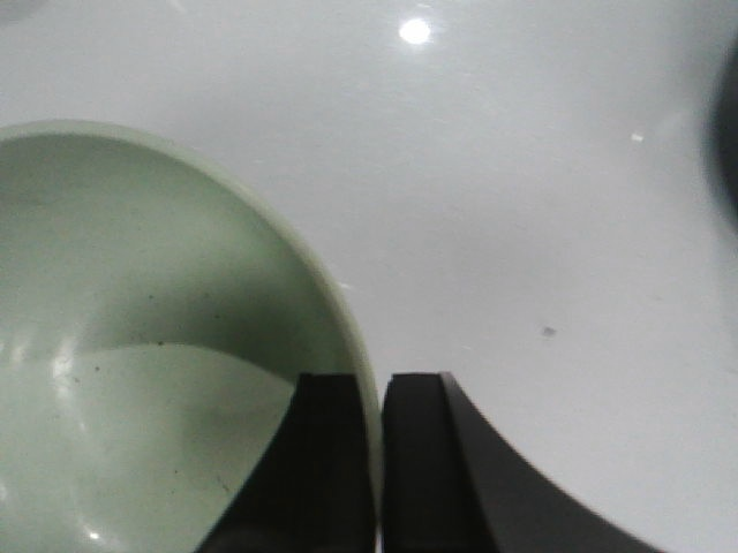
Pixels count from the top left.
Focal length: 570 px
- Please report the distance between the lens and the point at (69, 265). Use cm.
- about 15.5 cm
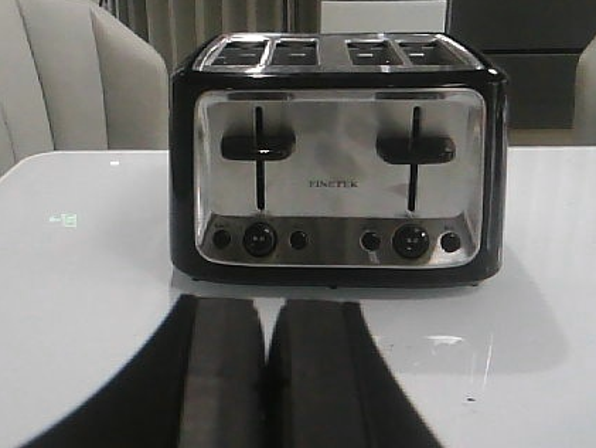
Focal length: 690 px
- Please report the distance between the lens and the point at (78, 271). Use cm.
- about 59.7 cm
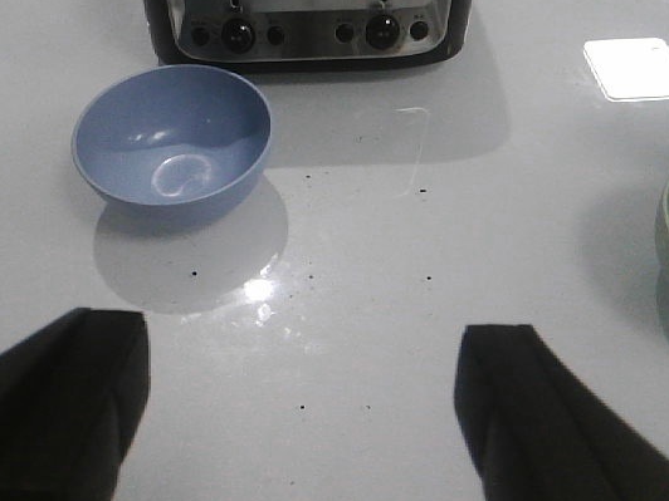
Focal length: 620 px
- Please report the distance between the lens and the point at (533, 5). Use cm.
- about 59.3 cm
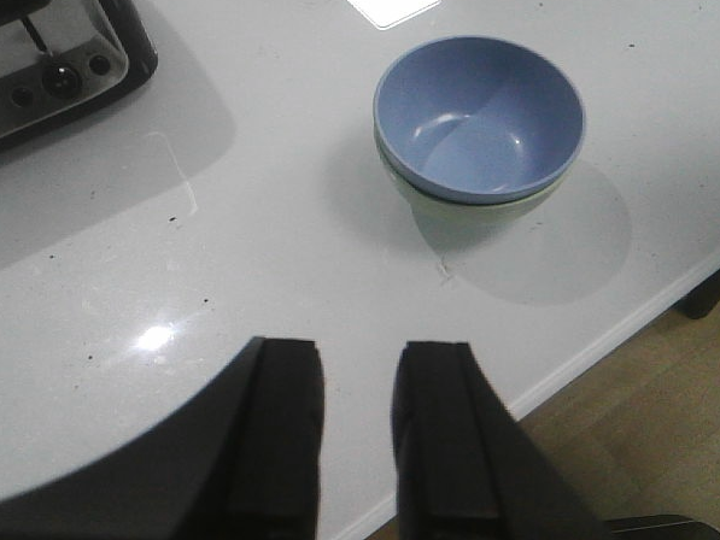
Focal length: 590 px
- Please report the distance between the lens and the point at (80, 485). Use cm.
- about 7.2 cm
